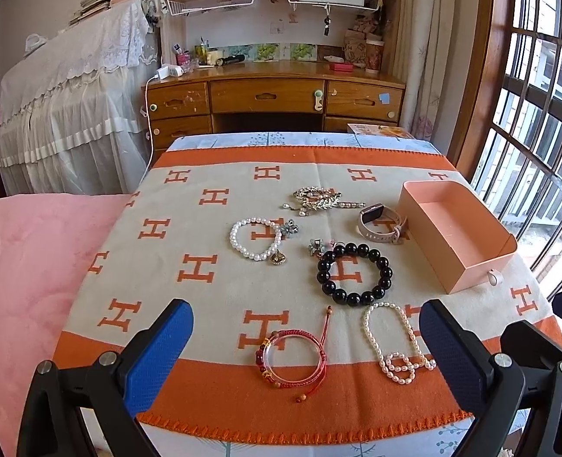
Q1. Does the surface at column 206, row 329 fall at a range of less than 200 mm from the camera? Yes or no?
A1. No

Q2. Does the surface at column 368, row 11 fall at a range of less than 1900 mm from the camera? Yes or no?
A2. Yes

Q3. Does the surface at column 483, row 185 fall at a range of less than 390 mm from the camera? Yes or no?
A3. No

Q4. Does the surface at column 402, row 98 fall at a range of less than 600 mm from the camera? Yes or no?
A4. No

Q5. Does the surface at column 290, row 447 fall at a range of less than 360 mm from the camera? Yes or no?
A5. Yes

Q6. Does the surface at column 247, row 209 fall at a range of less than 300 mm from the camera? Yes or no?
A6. No

